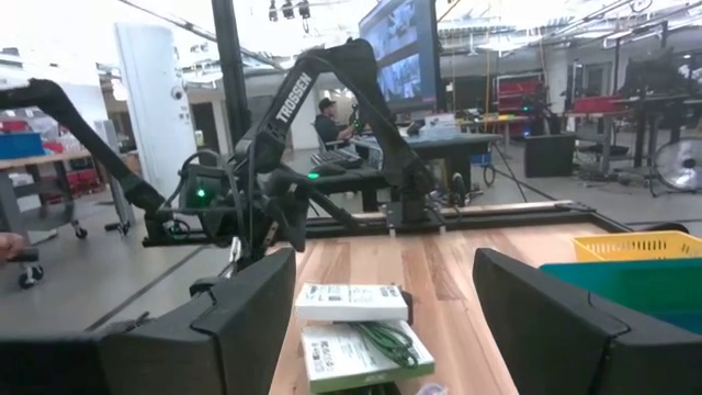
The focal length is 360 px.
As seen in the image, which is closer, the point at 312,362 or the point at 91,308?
the point at 312,362

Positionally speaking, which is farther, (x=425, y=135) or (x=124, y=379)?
(x=425, y=135)

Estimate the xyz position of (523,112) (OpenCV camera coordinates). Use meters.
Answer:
(2.225, -1.136, 4.584)

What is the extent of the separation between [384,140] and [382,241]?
0.209m

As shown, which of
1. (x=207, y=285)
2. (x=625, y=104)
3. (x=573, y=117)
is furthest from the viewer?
(x=573, y=117)

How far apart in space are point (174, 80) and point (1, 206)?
1.607m

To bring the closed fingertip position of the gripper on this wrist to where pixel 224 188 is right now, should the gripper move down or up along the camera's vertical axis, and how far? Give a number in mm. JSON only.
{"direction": "up", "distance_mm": 36}

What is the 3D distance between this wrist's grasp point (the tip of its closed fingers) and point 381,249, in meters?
0.605

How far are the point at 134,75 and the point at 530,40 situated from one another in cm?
446.8

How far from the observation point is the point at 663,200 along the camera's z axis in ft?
10.830

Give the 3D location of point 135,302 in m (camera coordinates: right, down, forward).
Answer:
(-1.449, 0.683, 2.365)

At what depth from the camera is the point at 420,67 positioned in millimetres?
1120

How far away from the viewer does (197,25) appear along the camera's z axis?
4.364 meters

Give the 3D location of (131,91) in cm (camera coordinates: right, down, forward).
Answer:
(-190.1, -93.5, 304.0)

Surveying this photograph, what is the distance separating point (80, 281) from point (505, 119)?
478.6cm

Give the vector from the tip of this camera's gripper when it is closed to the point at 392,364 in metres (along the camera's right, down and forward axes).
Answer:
(0.026, 0.131, 0.212)

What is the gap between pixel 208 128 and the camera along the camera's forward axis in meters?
4.476

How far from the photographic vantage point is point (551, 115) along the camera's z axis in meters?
4.551

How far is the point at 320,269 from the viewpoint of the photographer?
638mm

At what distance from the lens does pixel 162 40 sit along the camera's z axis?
10.320 feet

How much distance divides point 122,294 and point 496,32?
4845 mm

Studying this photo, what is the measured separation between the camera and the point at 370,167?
1.280 m

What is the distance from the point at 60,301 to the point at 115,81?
9.978ft

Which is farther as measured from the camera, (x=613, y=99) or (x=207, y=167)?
(x=613, y=99)

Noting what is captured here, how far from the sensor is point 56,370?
0.036 meters

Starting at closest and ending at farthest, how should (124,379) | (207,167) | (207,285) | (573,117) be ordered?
(124,379), (207,167), (207,285), (573,117)

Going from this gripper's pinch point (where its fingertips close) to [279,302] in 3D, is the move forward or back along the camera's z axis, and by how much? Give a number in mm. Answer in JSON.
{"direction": "back", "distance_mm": 20}
